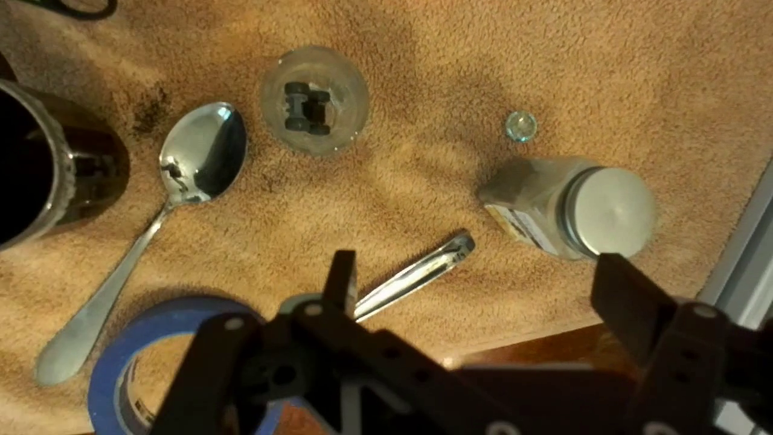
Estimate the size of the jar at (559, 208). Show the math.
Actual span: about 9.3 cm
Endpoints: (487, 210), (655, 206)
Apparent span = sqrt((655 - 487)^2 + (210 - 206)^2) = 168 px
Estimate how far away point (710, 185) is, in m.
0.326
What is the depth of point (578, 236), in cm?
19.6
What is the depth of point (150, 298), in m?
0.269
